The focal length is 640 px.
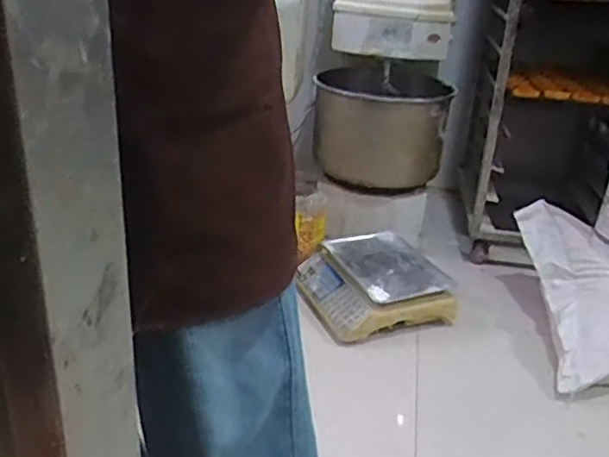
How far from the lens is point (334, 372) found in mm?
1531

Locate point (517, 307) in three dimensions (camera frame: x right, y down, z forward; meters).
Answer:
(0.583, 0.216, 1.748)

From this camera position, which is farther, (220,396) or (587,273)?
(587,273)

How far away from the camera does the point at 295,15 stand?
180.5 cm

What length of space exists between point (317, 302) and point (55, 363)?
4.930 ft

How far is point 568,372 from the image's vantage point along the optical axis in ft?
4.778

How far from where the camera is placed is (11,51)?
14.4cm

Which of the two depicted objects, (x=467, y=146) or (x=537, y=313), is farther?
(x=467, y=146)

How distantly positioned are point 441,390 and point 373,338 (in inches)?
8.19

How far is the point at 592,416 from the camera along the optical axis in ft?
4.594

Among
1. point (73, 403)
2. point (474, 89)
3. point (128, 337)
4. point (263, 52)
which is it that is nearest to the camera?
point (73, 403)

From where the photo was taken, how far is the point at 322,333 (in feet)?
5.302

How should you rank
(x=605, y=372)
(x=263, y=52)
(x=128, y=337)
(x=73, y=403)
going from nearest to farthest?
(x=73, y=403) < (x=128, y=337) < (x=263, y=52) < (x=605, y=372)

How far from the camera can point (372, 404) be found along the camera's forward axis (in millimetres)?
1464

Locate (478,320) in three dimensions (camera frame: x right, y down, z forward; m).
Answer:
(0.440, 0.232, 1.613)

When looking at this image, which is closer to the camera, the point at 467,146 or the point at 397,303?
the point at 397,303

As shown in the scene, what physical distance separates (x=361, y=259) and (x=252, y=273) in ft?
3.708

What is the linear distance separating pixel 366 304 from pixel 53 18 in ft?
4.857

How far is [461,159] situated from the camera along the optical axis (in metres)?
2.287

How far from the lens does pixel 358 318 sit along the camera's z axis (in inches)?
62.69

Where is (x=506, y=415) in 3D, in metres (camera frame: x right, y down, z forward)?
(0.448, 0.414, 1.413)

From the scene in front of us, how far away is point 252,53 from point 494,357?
1115 millimetres

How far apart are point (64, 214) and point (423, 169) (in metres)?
1.850
